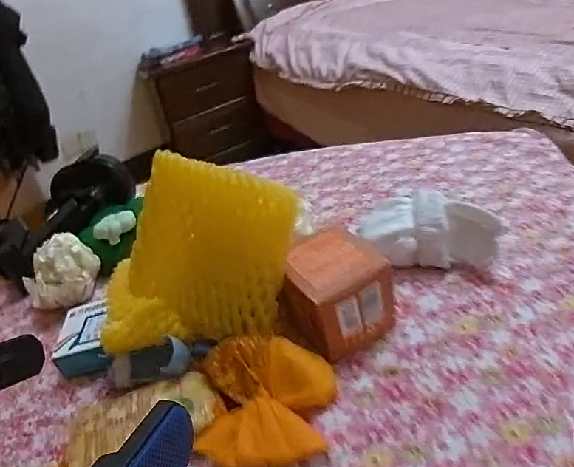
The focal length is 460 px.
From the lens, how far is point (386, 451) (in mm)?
175

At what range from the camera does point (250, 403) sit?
0.633 feet

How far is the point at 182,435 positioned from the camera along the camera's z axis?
0.348 feet

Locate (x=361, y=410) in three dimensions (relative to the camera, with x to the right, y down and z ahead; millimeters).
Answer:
(32, 81, 196)

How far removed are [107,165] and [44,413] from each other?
24.9 centimetres

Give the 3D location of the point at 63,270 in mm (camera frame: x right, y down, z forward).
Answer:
(-168, 23, 312)

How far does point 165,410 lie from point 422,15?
1.84 meters

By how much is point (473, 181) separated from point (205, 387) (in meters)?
0.26

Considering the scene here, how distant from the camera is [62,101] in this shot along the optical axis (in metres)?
1.83

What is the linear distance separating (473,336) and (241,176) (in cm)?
13.9

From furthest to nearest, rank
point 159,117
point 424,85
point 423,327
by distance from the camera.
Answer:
point 159,117 → point 424,85 → point 423,327

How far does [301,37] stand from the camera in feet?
5.20

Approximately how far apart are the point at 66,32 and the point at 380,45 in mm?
1390

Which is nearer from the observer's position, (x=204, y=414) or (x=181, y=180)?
(x=204, y=414)

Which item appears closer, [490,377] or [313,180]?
[490,377]

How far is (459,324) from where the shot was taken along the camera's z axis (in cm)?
22.3

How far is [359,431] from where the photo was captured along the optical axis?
7.32 inches

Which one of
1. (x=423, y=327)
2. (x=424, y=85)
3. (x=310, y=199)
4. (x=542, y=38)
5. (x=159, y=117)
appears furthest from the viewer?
(x=159, y=117)

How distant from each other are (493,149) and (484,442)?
301mm

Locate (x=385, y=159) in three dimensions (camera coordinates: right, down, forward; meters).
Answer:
(0.089, -0.069, 0.412)

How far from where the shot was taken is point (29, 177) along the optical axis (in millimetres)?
1758

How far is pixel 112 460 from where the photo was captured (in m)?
0.08

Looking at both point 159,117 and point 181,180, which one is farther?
point 159,117
